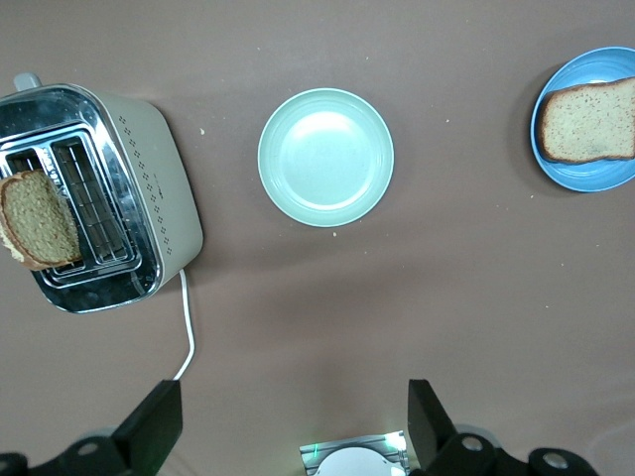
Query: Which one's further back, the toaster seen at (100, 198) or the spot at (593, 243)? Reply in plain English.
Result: Seen from the camera, of the toaster seen at (100, 198) and the spot at (593, 243) the further one is the spot at (593, 243).
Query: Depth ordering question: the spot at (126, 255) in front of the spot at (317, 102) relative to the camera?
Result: Yes
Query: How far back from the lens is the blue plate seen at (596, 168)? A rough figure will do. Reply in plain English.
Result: From the look of it, the blue plate seen at (596, 168) is 23 in from the camera.
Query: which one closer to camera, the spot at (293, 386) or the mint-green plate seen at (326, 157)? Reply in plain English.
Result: When the spot at (293, 386) and the mint-green plate seen at (326, 157) are compared by distance to the camera, the closer is the mint-green plate seen at (326, 157).
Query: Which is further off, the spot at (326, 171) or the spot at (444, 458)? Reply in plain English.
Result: From the camera's viewpoint, the farther of the spot at (326, 171) and the spot at (444, 458) is the spot at (326, 171).
